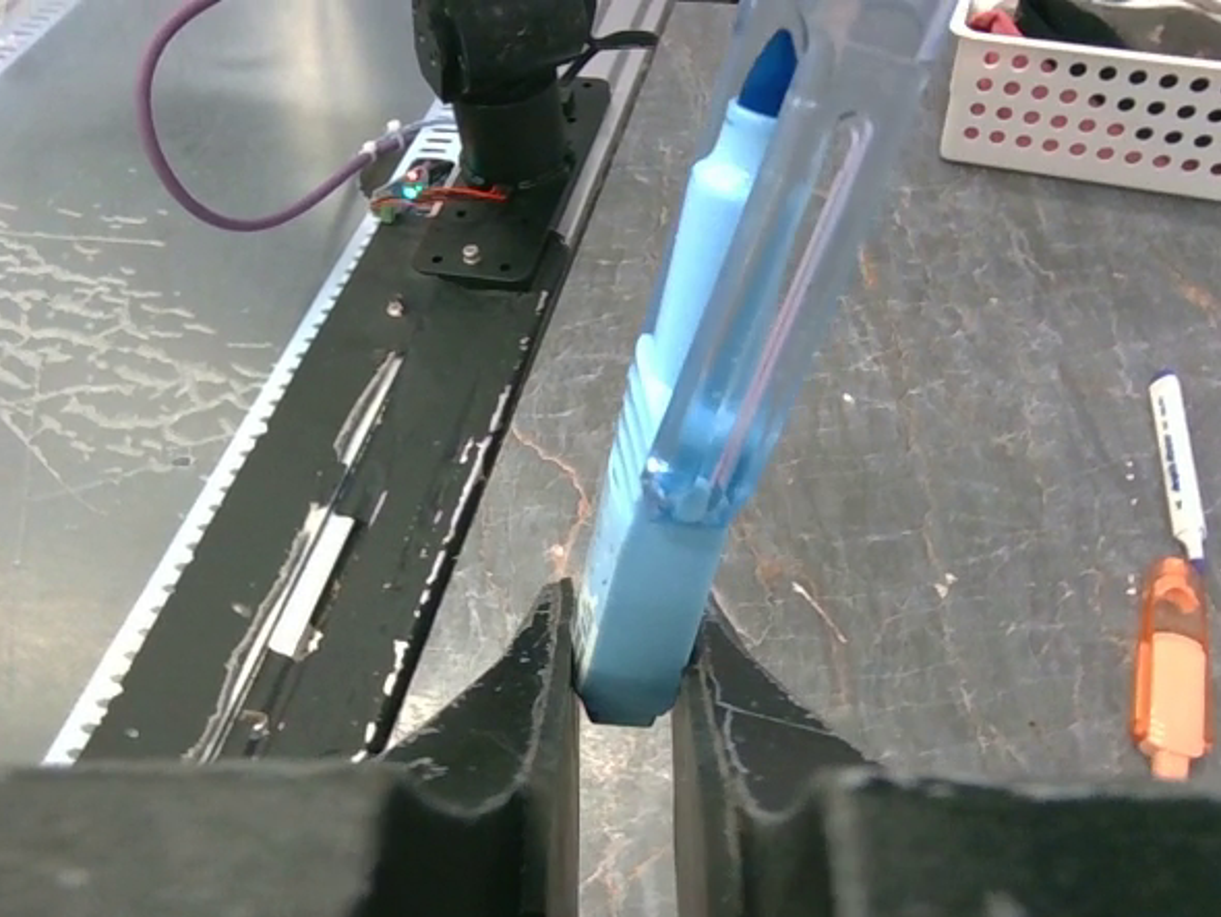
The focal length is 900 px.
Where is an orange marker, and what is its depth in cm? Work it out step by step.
Position in the image: (1172, 677)
Edges: (1135, 668), (1207, 668)
Size in the image = 1207 - 1135 = 72 px
Real size ≈ 2.6 cm
Depth = focal length * real size / size in the image = 900 * 2.6 / 72 = 32.5 cm
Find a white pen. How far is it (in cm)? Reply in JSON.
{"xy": [1166, 388], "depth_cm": 42.4}
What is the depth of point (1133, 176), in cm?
50.7
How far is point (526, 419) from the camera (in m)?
0.443
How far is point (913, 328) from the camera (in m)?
0.464
